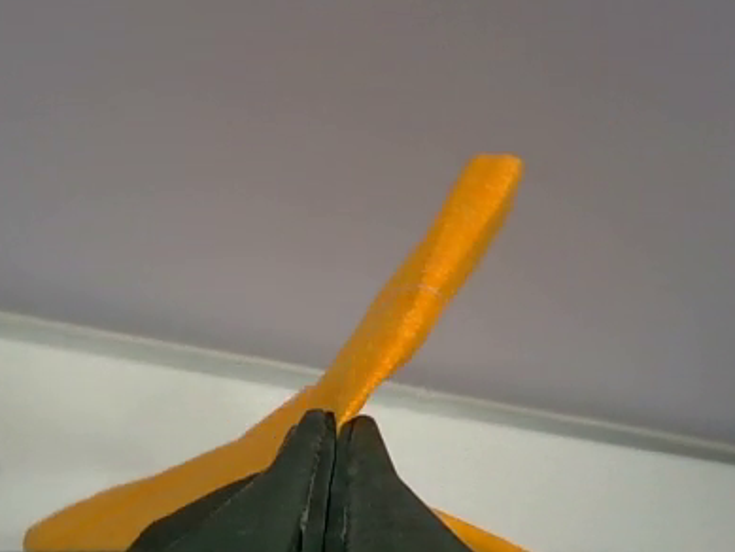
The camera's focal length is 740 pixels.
What depth would a depth sensor at the camera report for point (698, 61)? Give it in cm.
=> 54.7 cm
Please compute the straight-line distance between point (509, 269) and point (91, 280). Give it in cm.
=> 40.0 cm
How far from the camera would you say point (526, 431) is? Give it in cm.
=> 86.6 cm
For this image, determine the depth of point (509, 269). Give it in cm.
=> 71.2 cm
Roughly how far is point (526, 431) from point (93, 337) in the actual scene? Give it in cm.
=> 49.8 cm
Point (541, 354) — depth? Give it in cm.
=> 81.4 cm
